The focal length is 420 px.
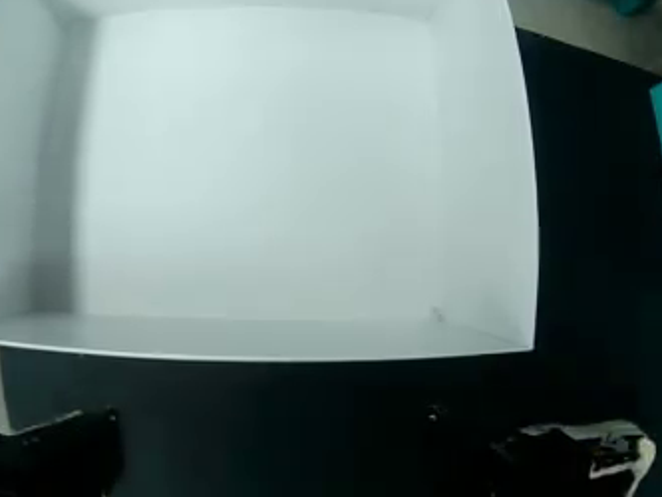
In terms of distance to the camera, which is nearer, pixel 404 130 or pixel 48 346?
pixel 48 346

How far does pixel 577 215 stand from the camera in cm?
38.8

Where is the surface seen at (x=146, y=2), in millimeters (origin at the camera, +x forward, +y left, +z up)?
(318, 164, 236)

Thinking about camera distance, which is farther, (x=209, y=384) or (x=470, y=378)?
(x=470, y=378)

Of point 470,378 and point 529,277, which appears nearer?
point 529,277

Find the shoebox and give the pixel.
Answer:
[237, 336]

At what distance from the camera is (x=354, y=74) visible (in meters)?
0.358

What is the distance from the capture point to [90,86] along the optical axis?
322 mm

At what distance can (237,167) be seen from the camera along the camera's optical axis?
1.114 ft

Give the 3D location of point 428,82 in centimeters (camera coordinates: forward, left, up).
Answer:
(36.8, -9.5, 15.6)

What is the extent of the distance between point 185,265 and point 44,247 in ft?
0.449

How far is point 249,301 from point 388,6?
0.302 meters

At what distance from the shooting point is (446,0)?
0.320 m

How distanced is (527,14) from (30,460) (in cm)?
128.9

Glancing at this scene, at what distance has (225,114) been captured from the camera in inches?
13.38

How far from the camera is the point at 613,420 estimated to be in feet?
1.285

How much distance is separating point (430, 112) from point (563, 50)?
217mm

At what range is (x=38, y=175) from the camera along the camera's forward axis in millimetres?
312
